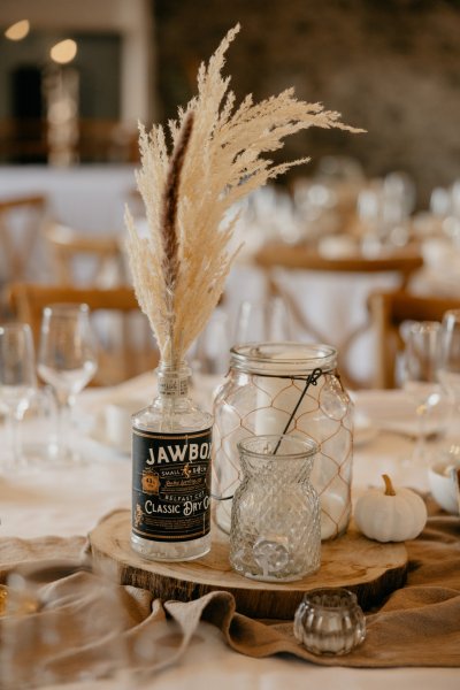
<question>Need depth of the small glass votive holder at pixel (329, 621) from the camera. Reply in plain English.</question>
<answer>The small glass votive holder at pixel (329, 621) sits about 1.5 metres away.</answer>
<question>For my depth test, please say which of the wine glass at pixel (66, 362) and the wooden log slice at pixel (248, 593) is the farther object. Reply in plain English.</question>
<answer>The wine glass, it's more distant.</answer>
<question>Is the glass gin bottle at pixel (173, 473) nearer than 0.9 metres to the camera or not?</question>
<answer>no</answer>
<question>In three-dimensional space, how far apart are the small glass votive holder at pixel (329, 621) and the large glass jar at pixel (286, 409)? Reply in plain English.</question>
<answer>Roughly 0.3 metres.</answer>
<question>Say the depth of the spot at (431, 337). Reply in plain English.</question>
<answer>I'd estimate 2.2 metres.</answer>
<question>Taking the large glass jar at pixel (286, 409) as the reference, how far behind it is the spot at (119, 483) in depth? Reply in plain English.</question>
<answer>Approximately 0.3 metres.</answer>
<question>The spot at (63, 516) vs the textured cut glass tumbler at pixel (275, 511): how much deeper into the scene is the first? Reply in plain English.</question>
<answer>Looks like 0.3 metres.</answer>
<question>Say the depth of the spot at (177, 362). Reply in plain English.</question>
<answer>Looks like 1.6 metres.</answer>
